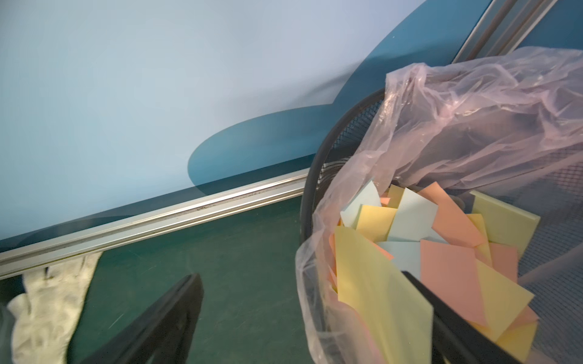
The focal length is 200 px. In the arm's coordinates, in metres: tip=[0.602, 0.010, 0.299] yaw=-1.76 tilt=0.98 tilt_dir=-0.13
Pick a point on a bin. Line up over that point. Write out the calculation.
Bin: pixel (315, 177)
Where the gripper would land: (302, 293)
Gap right in the image ≈ 0.009 m
Gap up in the image ≈ 0.065 m
Image right, in the arm's axes = (cos(yaw), sin(yaw)) = (cos(-1.76), sin(-1.76)) = (-0.188, -0.982)
Image up, in the arm's axes = (-sin(yaw), cos(yaw)) = (0.982, -0.188)
Move = gap right × image right + gap up × image up = 0.009 × (-0.188, -0.982) + 0.065 × (0.982, -0.188) = (0.062, -0.021) m
Goal = tip + move = (0.602, 0.010) + (0.062, -0.021) = (0.664, -0.011) m
Length of the move = √(0.062² + (-0.021)²) = 0.065 m
Lined up to begin with (within 0.02 m)? 0.065 ≥ 0.02, so no
